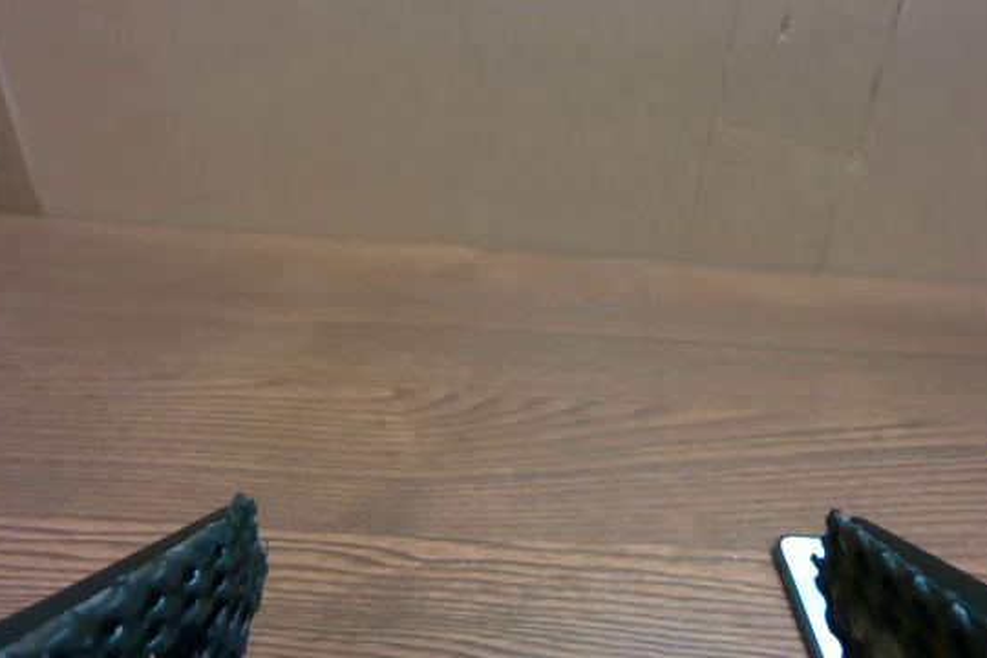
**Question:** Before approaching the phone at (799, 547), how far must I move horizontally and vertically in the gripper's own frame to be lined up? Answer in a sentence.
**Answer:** You'd move 12.9 centimeters to the right and 16.1 centimeters down.

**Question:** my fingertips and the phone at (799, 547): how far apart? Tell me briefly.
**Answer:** roughly 25.7 centimeters

